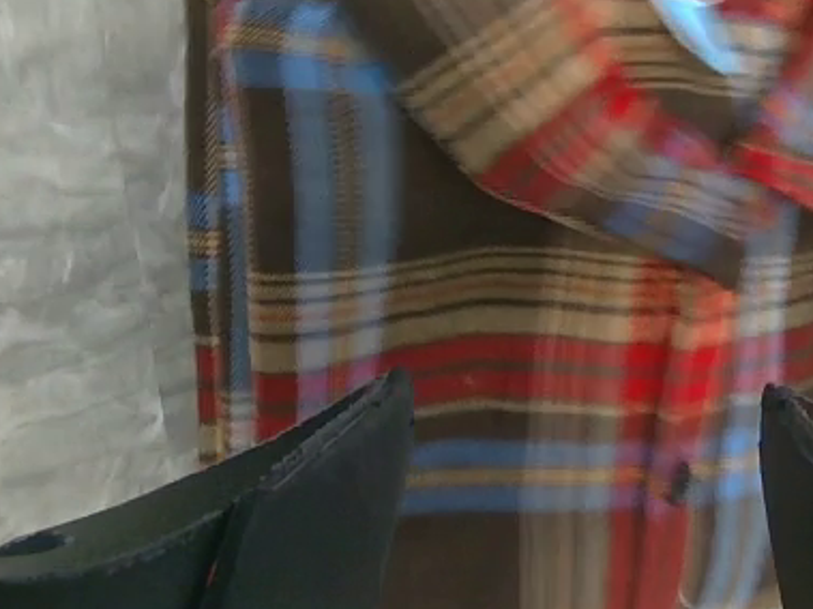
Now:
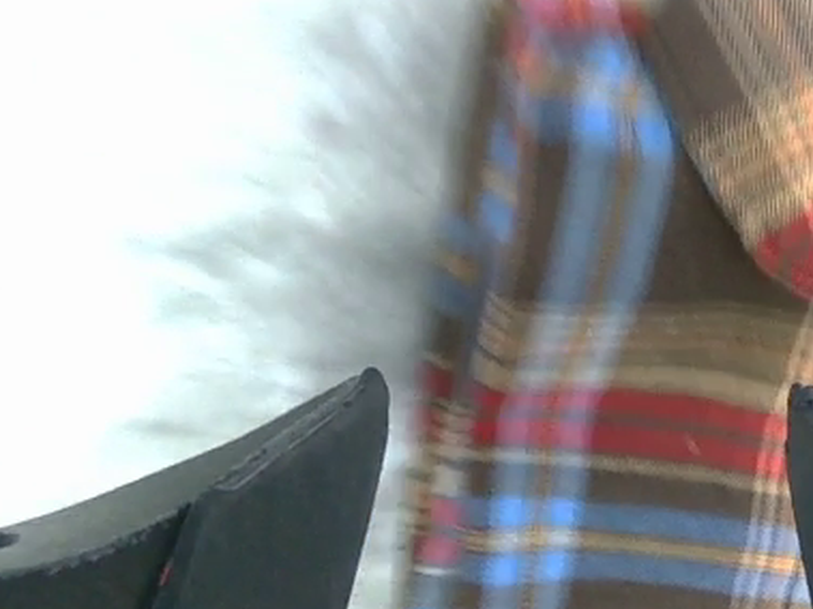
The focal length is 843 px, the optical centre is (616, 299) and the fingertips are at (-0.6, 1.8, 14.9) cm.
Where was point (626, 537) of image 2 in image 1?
[413, 476]
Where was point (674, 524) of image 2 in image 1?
[456, 455]
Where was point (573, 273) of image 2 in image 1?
[320, 232]
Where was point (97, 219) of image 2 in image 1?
out of view
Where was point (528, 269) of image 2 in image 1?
[275, 235]
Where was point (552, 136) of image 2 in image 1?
[271, 107]
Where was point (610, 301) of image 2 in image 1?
[361, 253]
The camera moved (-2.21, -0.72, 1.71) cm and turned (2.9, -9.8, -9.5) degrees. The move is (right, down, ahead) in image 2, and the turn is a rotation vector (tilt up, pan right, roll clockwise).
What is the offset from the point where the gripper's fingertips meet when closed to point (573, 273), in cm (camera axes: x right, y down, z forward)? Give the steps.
Match in image 1: (320, 232)
Lens distortion: small
With the camera's turn undone = (320, 232) rotated by (-2.9, 9.8, 9.5) degrees = (485, 243)
Shift in x = 485 - 573 = -88 px
Pixels from centre = 485 - 616 = -131 px
Depth = (focal length * move right - pixels from centre * move ahead) / shift = (843 * (-2.21) - (-131) * 1.71) / (-88) = (-1863.03 - (-224.01)) / (-88) = -1639.02 / (-88) = 18.6 cm
Right of the camera = (x - centre x) * depth / focal length = (573 - 616) * 18.6 / 843 = -0.9 cm
Down from the camera = (y - centre y) * depth / focal length = (273 - 299) * 18.6 / 843 = -0.6 cm
From the fingertips = (right, down, depth) - fingertips = (-0.9, -0.6, 18.6) - (-0.6, 1.8, 14.9) = (-0.3, -2.4, 3.7) cm
Between the fingers? no
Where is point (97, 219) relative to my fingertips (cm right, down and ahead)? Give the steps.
Match in image 1: out of view, so can't triangulate
Depth by eye ≈ 15.9 cm
Right of the camera = (x - centre x) * depth / focal length = (97 - 616) * 15.9 / 843 = -9.8 cm
Down from the camera = (y - centre y) * depth / focal length = (219 - 299) * 15.9 / 843 = -1.5 cm
From the fingertips = (right, down, depth) - fingertips = (-9.8, -1.5, 15.9) - (-0.6, 1.8, 14.9) = (-9.2, -3.3, 1.0) cm
Between the fingers? no
